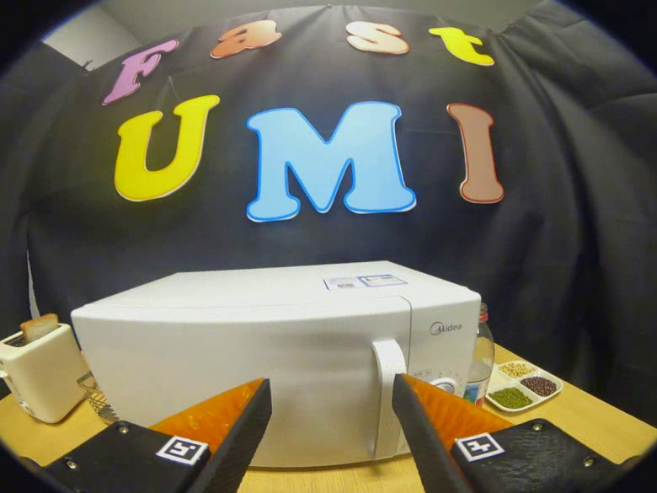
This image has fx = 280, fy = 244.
Q1. Would you say the bottle near (480, 367) sits under 0.2 m away from the camera? Reply YES or NO.
A1. NO.

Q2. what is distance of the spot at (353, 225) to the camera
A rough figure will do. Use a full sentence.
A2. The estimated depth of the spot at (353, 225) from the camera is 0.55 m.

Q3. Is the spot at (468, 394) farther from the camera than the microwave near (256, 354)? Reply YES or NO.
A3. YES.

